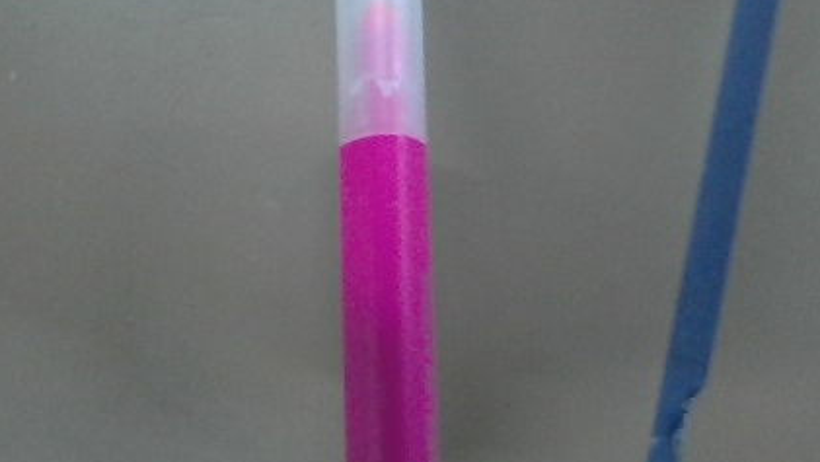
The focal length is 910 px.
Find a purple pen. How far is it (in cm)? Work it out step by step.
Pixel: (386, 195)
Edges: (344, 338), (432, 336)
Size in the image = sqrt((432 - 344)^2 + (338 - 336)^2) = 88 px
True size: about 1.5 cm
Distance = focal length * true size / size in the image = 910 * 1.5 / 88 = 15.5 cm
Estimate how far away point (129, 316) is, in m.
0.200
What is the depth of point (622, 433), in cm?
20.0
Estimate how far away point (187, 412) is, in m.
0.198
